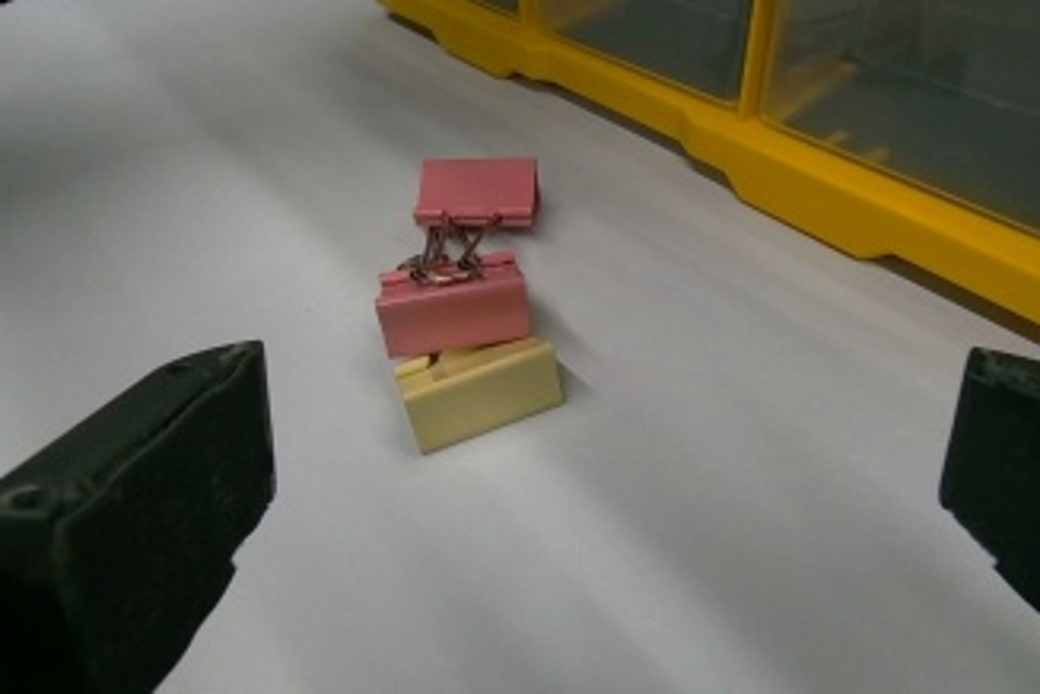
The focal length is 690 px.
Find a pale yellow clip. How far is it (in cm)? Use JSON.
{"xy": [478, 393], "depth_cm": 18.2}
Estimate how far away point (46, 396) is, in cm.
21.3
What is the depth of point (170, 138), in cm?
32.4
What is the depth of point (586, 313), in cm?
21.8
